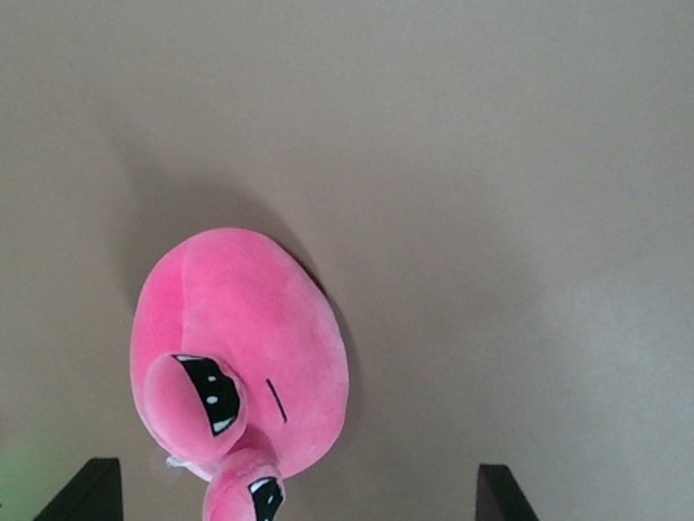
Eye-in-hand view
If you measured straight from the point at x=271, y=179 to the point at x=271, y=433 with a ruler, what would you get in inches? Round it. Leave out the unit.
7
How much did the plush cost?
Can't tell from a photo.
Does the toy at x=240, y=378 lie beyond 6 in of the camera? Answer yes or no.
yes
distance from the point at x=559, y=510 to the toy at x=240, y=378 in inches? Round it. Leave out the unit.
12
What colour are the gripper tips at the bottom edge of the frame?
The gripper tips are black.
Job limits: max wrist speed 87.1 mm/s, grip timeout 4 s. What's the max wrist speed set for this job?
87.1 mm/s
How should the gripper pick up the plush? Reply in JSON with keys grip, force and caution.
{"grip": "close around the main rounded body", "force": "light to moderate, it looks soft", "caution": "avoid pulling on the protruding eyes"}
